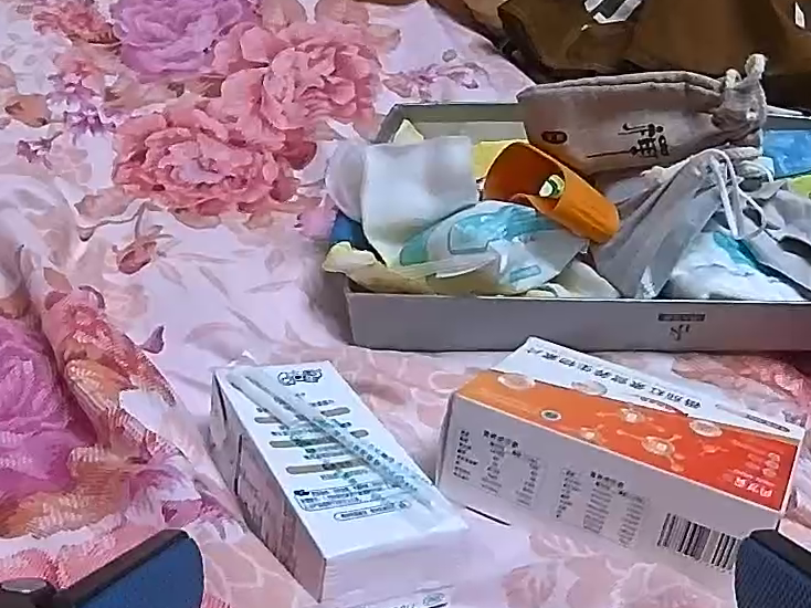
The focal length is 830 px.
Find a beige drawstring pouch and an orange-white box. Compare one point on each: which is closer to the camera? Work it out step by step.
Beige drawstring pouch: pixel (638, 119), depth ≈ 46.2 cm
Orange-white box: pixel (621, 462), depth ≈ 28.0 cm
Depths: 28.0 < 46.2
Closer to the camera: orange-white box
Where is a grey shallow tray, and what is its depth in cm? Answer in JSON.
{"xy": [665, 326], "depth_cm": 41.1}
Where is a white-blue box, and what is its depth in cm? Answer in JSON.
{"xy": [339, 473], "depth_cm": 27.0}
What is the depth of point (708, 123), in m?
0.448
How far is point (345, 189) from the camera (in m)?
0.436
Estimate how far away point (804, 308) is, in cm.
40.1
